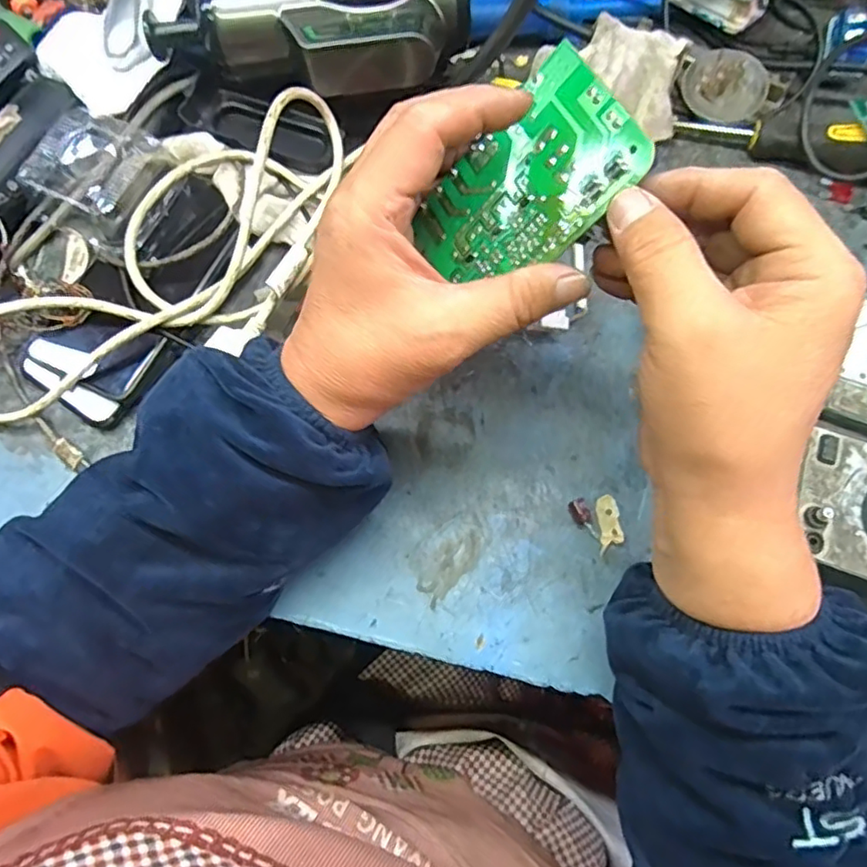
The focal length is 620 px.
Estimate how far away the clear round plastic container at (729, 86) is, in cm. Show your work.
Edge pixels: (677, 82), (770, 82)
Actual size ≈ 6.6 cm
Size in pixels = 770 − 677 = 93 px
Depth = focal length × actual size / size in pixels = 620 × 6.6 / 93 = 44.0 cm
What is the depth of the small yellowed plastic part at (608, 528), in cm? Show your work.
Edge pixels: (605, 494), (612, 546)
Actual size ≈ 2.9 cm
Size in pixels = √((612 − 605)² + (546 − 494)²) = 52 px
Depth = focal length × actual size / size in pixels = 620 × 2.9 / 52 = 34.6 cm
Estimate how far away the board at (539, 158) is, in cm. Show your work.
Edge pixels: (439, 273), (614, 98)
Actual size ≈ 10.9 cm
Size in pixels = √((614 − 439)² + (273 − 98)²) = 247 px
Depth = focal length × actual size / size in pixels = 620 × 10.9 / 247 = 27.4 cm
